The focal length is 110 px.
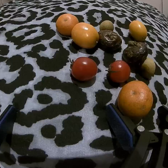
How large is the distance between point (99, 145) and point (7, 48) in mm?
192

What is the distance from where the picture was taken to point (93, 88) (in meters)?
0.13

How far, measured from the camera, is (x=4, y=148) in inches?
2.96

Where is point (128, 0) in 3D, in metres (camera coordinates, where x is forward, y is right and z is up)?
(0.360, 0.223, 0.356)

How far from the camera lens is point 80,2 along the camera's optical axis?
257mm

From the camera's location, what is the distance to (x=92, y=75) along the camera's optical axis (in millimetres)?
121

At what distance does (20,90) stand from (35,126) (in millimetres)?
49

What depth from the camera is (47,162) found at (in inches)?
3.10

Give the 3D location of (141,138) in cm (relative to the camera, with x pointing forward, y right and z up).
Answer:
(6.4, 4.3, -3.9)

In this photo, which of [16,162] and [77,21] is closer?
[16,162]

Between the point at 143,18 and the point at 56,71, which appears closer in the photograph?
the point at 56,71

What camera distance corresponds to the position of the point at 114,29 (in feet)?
0.67

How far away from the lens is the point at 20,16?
0.19 m

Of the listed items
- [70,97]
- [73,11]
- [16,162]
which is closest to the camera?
[16,162]

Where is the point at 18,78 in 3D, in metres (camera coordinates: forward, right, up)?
(0.121, -0.081, 0.006)

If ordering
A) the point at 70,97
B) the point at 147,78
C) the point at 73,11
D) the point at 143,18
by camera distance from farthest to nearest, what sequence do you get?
the point at 143,18 → the point at 73,11 → the point at 147,78 → the point at 70,97

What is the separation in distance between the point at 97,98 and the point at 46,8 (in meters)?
0.25

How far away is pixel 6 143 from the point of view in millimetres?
79

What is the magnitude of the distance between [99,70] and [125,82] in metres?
0.04

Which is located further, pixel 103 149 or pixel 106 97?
pixel 106 97

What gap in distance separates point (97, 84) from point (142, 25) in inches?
6.10

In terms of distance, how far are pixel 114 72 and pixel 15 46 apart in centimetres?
15.5

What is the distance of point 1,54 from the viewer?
0.14 meters
